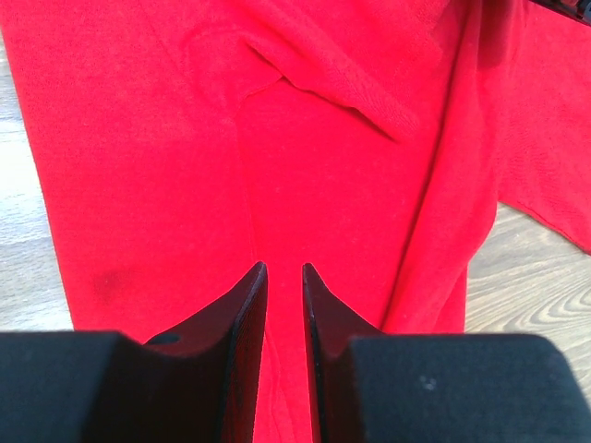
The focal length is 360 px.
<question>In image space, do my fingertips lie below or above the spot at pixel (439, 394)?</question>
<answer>above</answer>
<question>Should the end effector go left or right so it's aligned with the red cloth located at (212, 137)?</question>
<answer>left</answer>
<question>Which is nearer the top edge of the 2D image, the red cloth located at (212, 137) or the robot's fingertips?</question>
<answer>the red cloth located at (212, 137)</answer>
